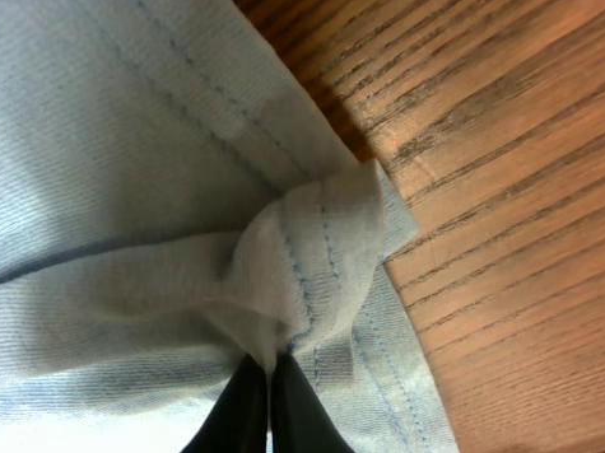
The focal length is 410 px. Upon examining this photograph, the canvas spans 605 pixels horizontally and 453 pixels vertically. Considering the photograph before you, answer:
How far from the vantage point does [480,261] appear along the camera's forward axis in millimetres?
103

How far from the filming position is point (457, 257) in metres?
0.10

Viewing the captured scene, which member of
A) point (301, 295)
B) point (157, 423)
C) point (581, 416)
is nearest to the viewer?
point (301, 295)

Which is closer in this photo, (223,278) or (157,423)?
(223,278)

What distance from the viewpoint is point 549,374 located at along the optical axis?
14.0cm

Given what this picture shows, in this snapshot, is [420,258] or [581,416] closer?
[420,258]

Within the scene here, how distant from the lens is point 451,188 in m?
0.09

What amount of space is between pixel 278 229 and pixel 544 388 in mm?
120

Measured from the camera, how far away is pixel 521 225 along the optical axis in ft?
0.32

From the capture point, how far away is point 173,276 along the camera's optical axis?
8.6 centimetres

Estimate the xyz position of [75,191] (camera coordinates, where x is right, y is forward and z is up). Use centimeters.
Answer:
(-4.3, 7.5, 0.7)

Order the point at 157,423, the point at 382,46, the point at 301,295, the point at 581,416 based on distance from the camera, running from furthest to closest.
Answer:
the point at 581,416 → the point at 157,423 → the point at 301,295 → the point at 382,46

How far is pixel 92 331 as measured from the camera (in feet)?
0.30

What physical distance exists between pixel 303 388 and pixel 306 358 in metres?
0.04

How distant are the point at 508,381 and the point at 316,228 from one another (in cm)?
9.9

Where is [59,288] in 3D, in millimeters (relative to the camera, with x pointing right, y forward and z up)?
(-53, 85, -13)

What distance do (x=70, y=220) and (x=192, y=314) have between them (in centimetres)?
3.3

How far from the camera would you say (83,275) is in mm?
85

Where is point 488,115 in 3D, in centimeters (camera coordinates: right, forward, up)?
(3.4, 7.9, 2.1)

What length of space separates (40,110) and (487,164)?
8.4cm

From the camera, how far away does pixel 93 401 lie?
10.3 centimetres

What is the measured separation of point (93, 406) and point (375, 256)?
0.272 ft

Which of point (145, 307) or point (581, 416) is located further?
point (581, 416)
